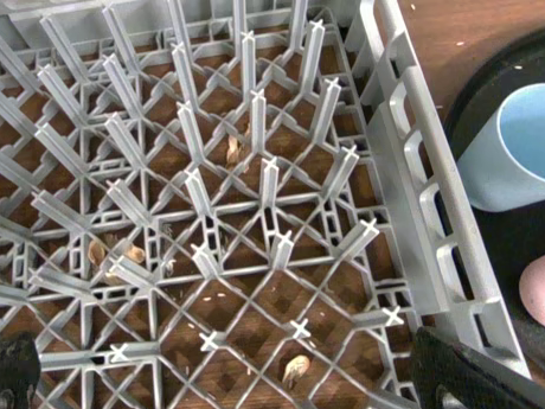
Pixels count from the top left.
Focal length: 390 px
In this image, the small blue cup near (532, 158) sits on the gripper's right.
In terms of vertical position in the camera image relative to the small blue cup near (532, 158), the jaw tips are further down.
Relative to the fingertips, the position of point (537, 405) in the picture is lower.
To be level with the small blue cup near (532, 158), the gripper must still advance 217mm.
